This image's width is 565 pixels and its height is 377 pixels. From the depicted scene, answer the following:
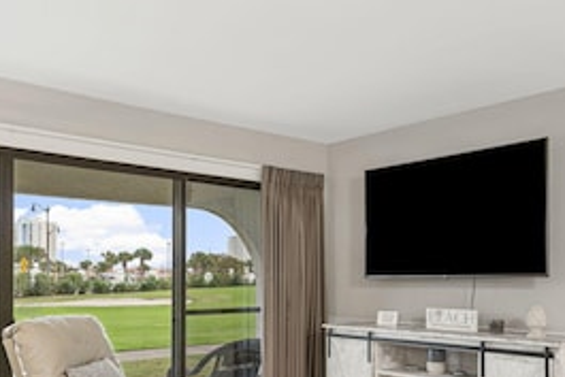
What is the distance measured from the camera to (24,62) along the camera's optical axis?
3.45 meters

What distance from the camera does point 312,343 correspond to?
4898 millimetres

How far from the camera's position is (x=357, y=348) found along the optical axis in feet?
14.1

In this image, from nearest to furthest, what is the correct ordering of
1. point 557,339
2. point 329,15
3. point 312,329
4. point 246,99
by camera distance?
point 329,15, point 557,339, point 246,99, point 312,329

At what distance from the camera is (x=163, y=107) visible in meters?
4.28

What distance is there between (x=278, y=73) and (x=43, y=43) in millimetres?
1251

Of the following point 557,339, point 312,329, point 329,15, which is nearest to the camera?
point 329,15

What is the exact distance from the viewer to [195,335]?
446 cm

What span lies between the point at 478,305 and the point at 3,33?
129 inches

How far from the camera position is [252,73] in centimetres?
362

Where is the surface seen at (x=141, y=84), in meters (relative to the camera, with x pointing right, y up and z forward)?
(-0.85, 0.60, 3.79)

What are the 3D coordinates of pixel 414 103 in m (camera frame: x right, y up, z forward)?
(0.89, 0.54, 4.19)

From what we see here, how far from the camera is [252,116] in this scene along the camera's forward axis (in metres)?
4.51

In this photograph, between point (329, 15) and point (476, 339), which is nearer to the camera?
point (329, 15)

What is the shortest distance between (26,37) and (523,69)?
2.65 meters

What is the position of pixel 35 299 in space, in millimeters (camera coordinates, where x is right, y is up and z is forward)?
(-1556, -713, 3741)

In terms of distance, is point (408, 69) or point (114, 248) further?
point (114, 248)

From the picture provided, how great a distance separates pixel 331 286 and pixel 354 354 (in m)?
0.95

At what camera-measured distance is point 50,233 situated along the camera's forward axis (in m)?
3.89

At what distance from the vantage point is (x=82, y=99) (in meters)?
4.04

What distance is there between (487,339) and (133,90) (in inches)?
105

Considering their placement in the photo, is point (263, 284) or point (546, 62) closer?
point (546, 62)

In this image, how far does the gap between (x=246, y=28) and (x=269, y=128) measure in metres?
1.86
